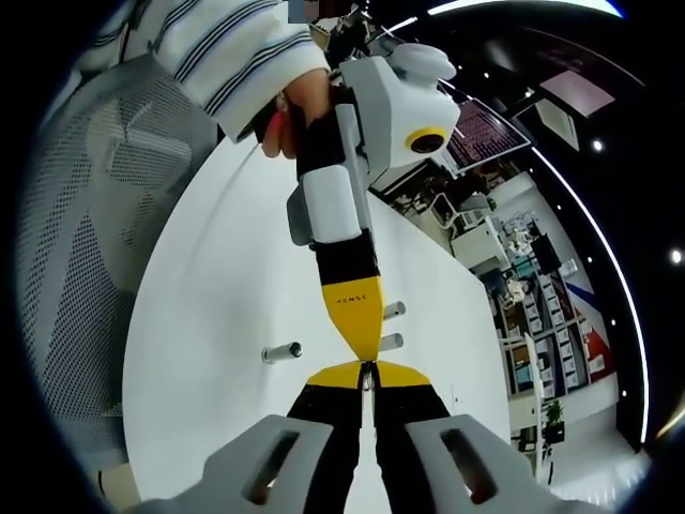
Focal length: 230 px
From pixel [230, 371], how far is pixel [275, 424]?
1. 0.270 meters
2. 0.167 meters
2
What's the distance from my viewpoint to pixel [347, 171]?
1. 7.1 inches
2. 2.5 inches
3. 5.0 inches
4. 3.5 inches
4
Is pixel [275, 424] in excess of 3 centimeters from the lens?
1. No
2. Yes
2
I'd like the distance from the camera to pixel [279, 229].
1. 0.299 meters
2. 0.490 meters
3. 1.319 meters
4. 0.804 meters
1
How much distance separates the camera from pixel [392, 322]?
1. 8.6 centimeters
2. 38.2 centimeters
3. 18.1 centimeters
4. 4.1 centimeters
2
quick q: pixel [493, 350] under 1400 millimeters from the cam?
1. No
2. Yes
2
